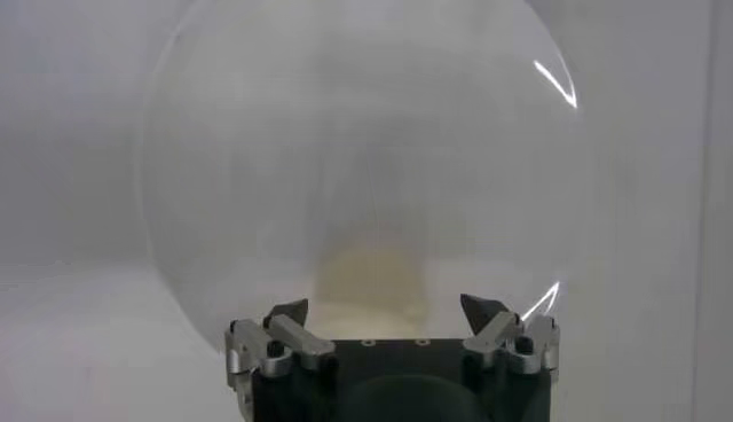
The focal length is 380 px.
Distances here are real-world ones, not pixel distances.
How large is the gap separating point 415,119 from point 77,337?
0.852ft

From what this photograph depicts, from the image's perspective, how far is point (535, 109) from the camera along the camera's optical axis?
283mm

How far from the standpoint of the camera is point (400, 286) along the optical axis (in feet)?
0.91

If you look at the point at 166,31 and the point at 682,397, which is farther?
the point at 682,397

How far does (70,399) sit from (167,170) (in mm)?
154

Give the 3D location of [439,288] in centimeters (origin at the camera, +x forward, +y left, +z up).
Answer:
(28.5, -5.3, -5.3)

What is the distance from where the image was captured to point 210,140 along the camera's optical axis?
0.23m

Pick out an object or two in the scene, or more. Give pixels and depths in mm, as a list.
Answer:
- plate (229, 172): 241 mm

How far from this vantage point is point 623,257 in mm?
329

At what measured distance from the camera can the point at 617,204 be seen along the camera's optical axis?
324 mm

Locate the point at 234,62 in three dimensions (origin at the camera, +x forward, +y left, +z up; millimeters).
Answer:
(232, 84, 96)

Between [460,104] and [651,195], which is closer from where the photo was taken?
[460,104]

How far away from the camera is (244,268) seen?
249 mm

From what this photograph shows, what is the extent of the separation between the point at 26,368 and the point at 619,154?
17.86 inches

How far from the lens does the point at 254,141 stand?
0.801ft

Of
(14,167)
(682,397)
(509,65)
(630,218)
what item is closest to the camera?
(14,167)

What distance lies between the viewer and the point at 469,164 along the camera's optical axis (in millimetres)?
283

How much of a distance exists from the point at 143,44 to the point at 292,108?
9.6 cm
